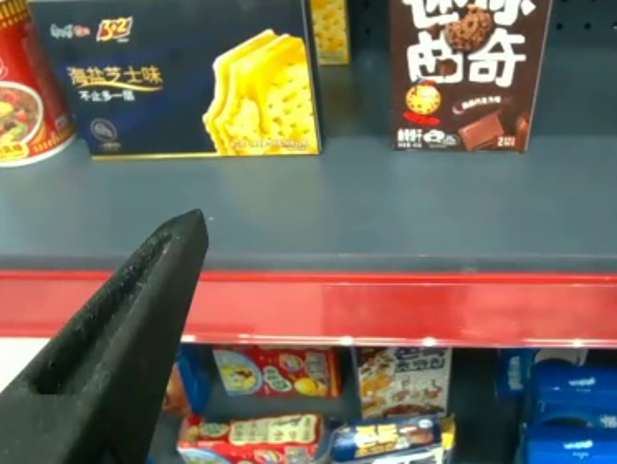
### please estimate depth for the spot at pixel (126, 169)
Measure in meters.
Around 0.381 meters

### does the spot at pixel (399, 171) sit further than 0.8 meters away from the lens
No

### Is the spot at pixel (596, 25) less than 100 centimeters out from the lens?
Yes

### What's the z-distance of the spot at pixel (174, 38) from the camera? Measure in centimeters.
Around 32.7 centimeters

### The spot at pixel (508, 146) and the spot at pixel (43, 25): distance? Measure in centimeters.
Around 29.3 centimeters

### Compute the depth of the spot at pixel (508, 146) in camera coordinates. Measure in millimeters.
Around 347 millimeters

